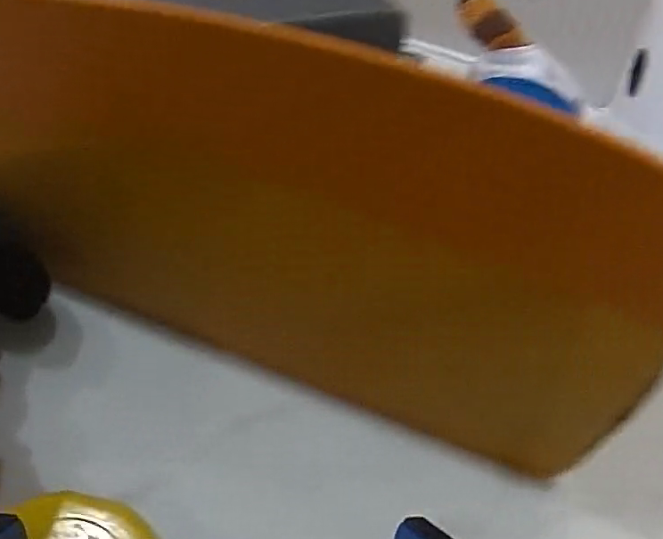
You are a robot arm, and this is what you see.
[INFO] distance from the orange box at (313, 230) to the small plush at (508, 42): 0.131m
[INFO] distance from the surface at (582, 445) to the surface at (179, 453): 0.116m
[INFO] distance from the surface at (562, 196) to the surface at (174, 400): 0.131m
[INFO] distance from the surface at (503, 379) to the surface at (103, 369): 0.122m
